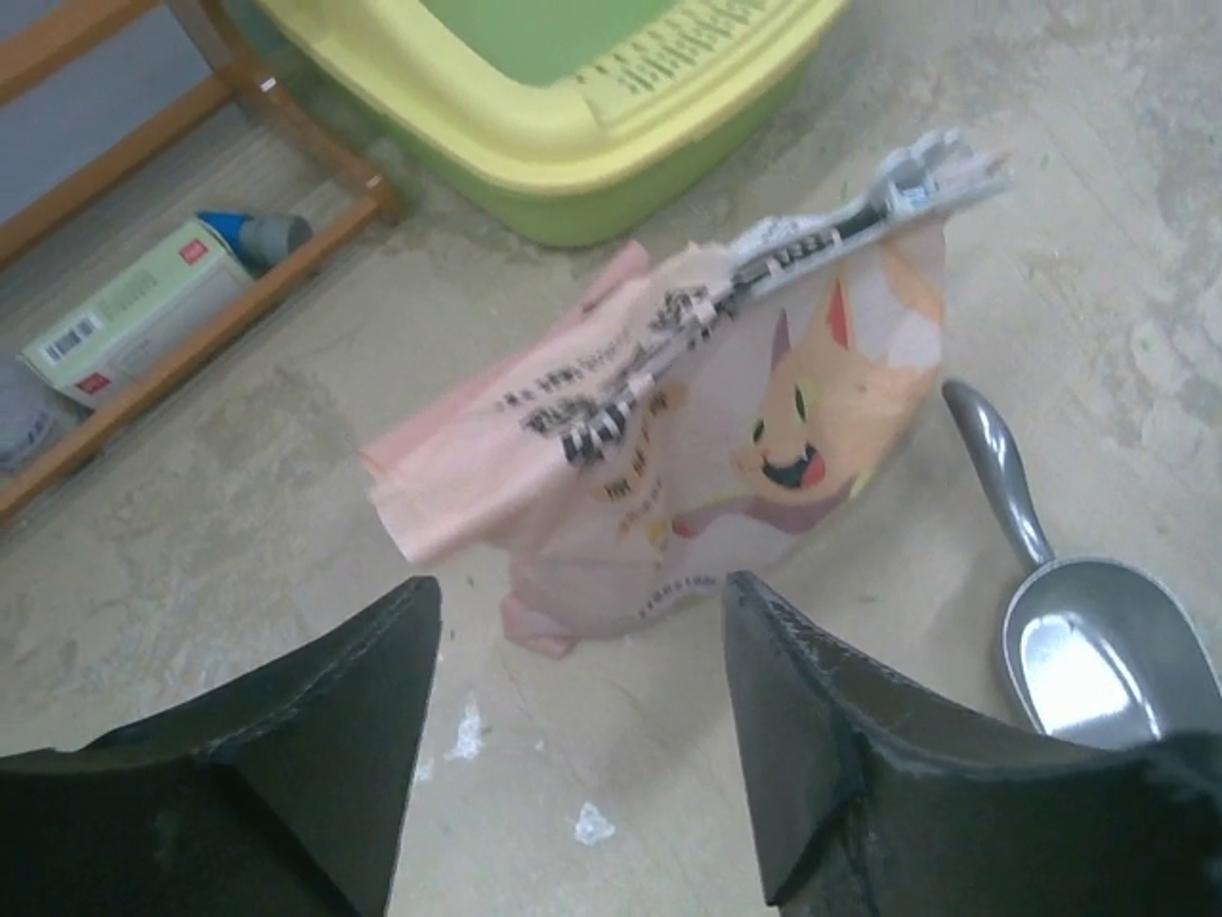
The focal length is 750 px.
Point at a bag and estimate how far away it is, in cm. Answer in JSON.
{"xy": [722, 392], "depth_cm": 24.9}
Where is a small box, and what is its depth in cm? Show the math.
Position in the image: (107, 342)
Endpoints: (52, 385), (227, 249)
Span in pixels = √((227 − 52)² + (385 − 249)²) = 222 px
Actual span ≈ 11.1 cm
Distance = focal length × actual span ÷ span in pixels = 750 × 11.1 ÷ 222 = 37.5 cm
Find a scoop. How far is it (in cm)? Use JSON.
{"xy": [1104, 660], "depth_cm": 33.7}
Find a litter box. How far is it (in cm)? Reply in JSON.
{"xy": [569, 113], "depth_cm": 34.5}
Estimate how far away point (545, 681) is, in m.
0.356
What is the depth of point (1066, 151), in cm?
44.6
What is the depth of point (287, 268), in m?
0.417
